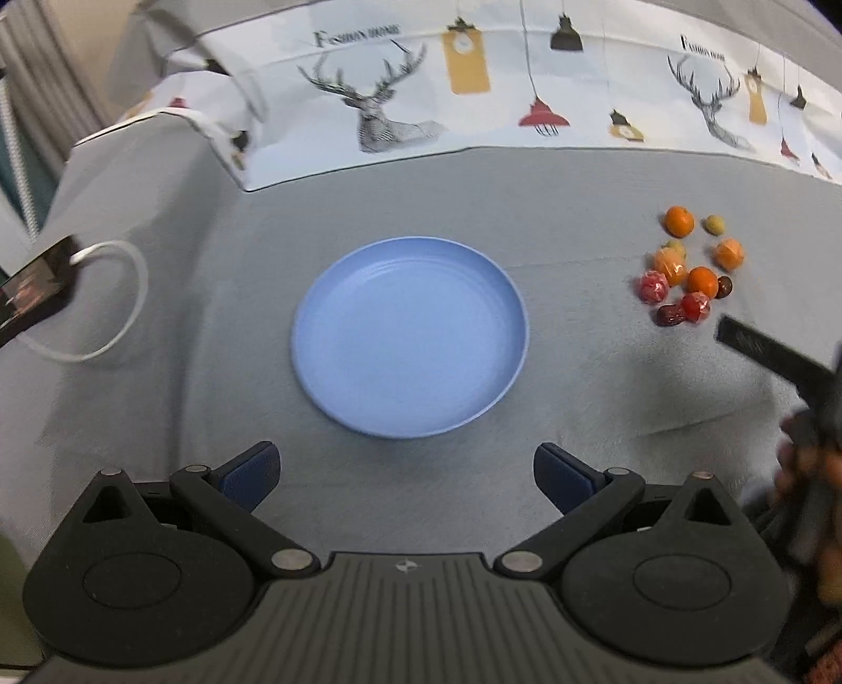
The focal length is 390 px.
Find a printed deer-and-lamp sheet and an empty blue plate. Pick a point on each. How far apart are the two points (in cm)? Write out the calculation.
Printed deer-and-lamp sheet: at (474, 90), depth ~ 48.0 cm
Empty blue plate: at (411, 337), depth ~ 33.5 cm
Offset across the image ~ 38.5 cm
Depth offset = 48.0 - 33.5 = 14.5 cm
Total distance = sqrt(offset across the image**2 + depth offset**2) = sqrt(38.5**2 + 14.5**2) = 41.1 cm
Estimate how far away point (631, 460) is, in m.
0.262
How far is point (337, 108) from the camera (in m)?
0.494
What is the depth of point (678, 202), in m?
0.390
